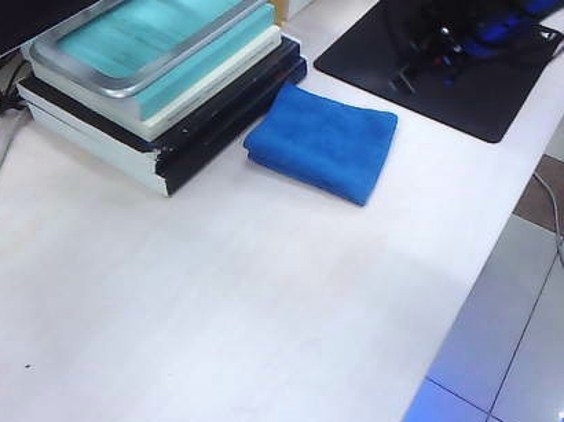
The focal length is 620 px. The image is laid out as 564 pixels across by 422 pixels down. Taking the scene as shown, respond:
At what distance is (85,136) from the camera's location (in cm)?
70.1

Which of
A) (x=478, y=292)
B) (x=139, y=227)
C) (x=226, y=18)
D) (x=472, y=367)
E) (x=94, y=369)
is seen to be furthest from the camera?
(x=478, y=292)

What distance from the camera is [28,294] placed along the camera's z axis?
589mm

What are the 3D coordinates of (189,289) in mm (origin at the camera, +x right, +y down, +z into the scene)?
(-91, 77, 608)

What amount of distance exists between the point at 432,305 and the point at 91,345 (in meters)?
0.326

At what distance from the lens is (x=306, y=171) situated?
2.317ft

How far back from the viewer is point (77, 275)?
1.994 ft

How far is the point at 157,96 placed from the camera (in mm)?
662

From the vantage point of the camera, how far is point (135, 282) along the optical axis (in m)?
0.609

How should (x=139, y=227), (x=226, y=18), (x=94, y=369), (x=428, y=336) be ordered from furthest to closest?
(x=226, y=18) → (x=139, y=227) → (x=428, y=336) → (x=94, y=369)

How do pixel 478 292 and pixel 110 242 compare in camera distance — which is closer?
pixel 110 242

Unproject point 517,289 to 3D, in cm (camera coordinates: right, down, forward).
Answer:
(58.3, 19.4, 156.9)

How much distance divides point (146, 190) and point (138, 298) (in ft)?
0.468

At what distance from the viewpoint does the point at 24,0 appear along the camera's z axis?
537 millimetres

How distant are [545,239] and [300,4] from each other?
1.068 meters

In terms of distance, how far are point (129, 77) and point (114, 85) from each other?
0.019 meters

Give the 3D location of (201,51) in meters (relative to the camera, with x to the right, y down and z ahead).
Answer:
(-0.092, -0.183, 0.710)

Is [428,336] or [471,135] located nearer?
[428,336]

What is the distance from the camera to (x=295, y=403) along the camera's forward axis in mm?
541

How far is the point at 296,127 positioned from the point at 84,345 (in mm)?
362

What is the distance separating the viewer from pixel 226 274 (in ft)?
2.049

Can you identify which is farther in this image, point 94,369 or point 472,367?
point 472,367

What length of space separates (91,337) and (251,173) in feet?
0.857
